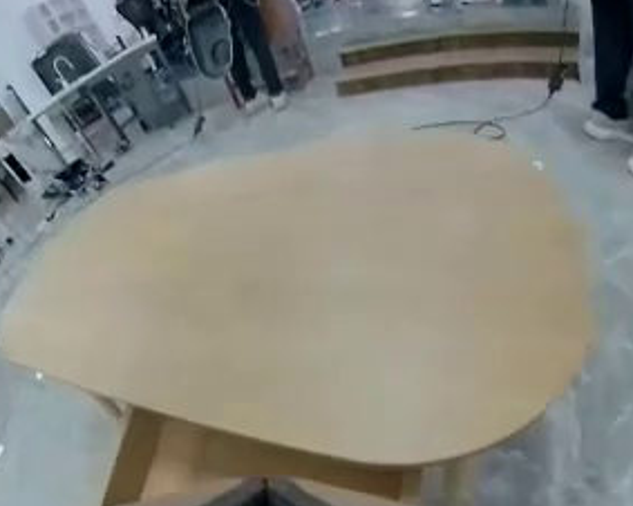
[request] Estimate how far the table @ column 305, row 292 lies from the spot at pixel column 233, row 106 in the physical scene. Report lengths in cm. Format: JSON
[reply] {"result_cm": 274.2}
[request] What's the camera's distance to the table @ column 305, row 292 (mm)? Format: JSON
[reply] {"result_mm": 350}
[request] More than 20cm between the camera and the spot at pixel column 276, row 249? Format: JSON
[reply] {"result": true}
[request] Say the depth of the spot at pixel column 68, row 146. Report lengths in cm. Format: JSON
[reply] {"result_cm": 347.6}
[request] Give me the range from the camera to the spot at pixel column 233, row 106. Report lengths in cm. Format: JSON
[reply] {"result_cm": 269.9}
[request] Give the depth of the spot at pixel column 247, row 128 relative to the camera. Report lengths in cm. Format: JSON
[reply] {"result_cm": 221.1}
